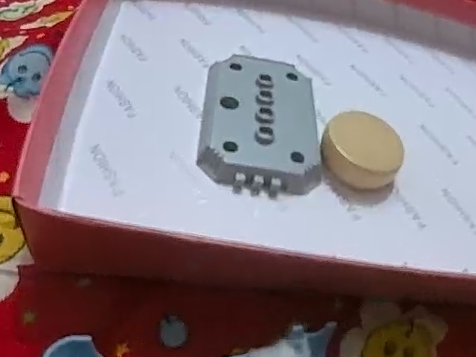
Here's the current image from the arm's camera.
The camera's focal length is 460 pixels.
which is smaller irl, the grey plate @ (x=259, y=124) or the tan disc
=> tan disc
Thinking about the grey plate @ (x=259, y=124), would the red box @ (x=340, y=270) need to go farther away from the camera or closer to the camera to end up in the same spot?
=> farther
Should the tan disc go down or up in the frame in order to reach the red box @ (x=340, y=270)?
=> down
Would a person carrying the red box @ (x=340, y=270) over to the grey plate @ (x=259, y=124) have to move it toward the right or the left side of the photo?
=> left
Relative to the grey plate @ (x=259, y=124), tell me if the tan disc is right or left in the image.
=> right
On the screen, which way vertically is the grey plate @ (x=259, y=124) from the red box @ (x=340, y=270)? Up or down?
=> up
